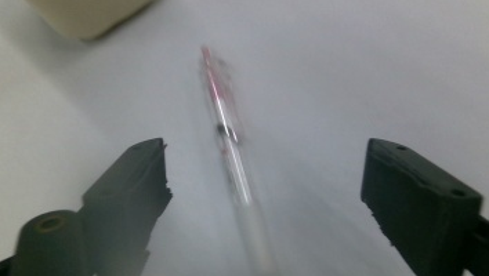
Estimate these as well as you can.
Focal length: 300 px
is the camera less than 20 centimeters away from the surface at [163, 182] yes
In this image, is the blurred pen located at [227, 144] over 20 centimeters away from the camera? no
I'd like the distance from the camera to the surface at [405, 63]. 17.1 centimeters
How far off is the surface at [266, 118] from whoever took this picture? 16.4 centimeters
Compute the depth of the surface at [267, 236] in camera coordinates. 14.2 centimeters
need distance the surface at [163, 182] to the surface at [266, 118] 8.2 centimeters
Tell me how far into the scene the surface at [478, 187] sits, measured from the camera. 14.5 centimeters
Under 20 centimeters from the camera, the surface at [363, 252]? yes
